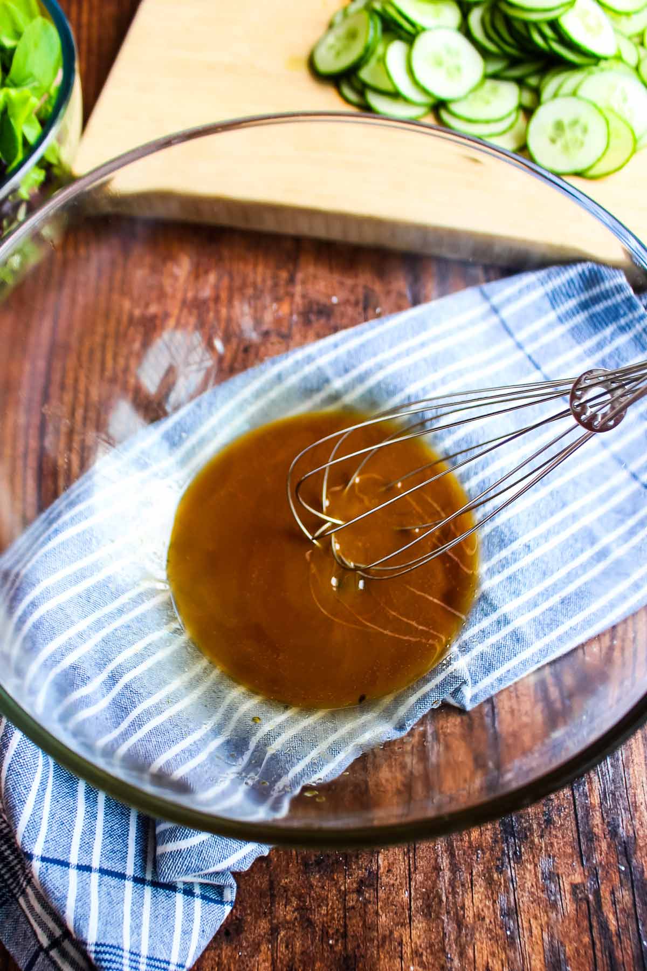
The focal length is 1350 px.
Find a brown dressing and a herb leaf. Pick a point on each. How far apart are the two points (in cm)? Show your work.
Brown dressing: at (302, 582), depth ≈ 56.1 cm
Herb leaf: at (36, 57), depth ≈ 61.5 cm
Difference in the image plane ≈ 26.5 cm
Depth difference = 61.5 − 56.1 = 5.4 cm
Straight-line distance = √(difference in the image plane² + depth difference²) = √(26.5² + 5.4²) = 27.0 cm
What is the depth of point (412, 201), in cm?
62.4
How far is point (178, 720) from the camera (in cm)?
53.0
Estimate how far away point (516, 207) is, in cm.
60.0
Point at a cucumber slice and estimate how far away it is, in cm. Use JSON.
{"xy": [568, 135], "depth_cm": 65.2}
